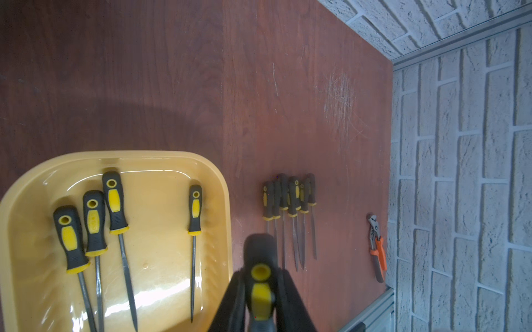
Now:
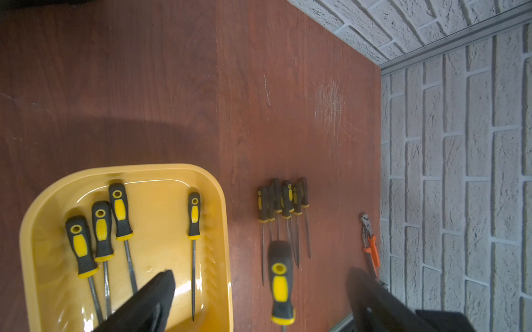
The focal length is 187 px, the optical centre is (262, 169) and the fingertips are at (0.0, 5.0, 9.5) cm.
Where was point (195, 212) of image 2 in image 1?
[196, 206]
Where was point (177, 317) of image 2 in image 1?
[174, 318]
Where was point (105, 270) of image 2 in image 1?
[97, 266]
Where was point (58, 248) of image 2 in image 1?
[44, 240]
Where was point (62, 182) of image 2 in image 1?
[48, 165]
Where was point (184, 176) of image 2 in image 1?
[185, 166]
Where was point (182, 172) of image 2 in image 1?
[184, 162]
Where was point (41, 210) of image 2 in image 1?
[22, 196]
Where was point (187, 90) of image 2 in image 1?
[190, 74]
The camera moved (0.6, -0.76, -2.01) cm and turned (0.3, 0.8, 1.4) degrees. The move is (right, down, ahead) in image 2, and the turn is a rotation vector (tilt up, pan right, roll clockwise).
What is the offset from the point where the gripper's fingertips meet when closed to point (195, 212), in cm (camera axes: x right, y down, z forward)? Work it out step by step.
Same point in image 1: (196, 206)
Lens distortion: small
Without the rotation = (196, 206) rotated by (-0.3, -0.8, -1.4) degrees = (194, 209)
Parallax in y = 209 - 212 = -3 px, too small to triangulate
Depth by eye: about 25.9 cm
Right of the camera: about -9.3 cm
Down from the camera: about 5.5 cm
Offset = (right, down, depth) - fingertips = (-9.3, 5.5, 25.9) - (0.0, 5.0, 9.5) = (-9.3, 0.5, 16.4) cm
Between the fingers? no
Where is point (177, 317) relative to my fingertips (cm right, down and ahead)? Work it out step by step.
Same point in image 1: (174, 318)
Lens distortion: small
Without the rotation = (174, 318) rotated by (-0.3, -0.8, -1.4) degrees = (174, 323)
Parallax in y = 323 - 317 = 6 px, too small to triangulate
Depth by eye: about 25.8 cm
Right of the camera: about -11.9 cm
Down from the camera: about 19.3 cm
Offset = (right, down, depth) - fingertips = (-11.9, 19.3, 25.8) - (0.0, 5.0, 9.5) = (-11.9, 14.3, 16.3) cm
Between the fingers? no
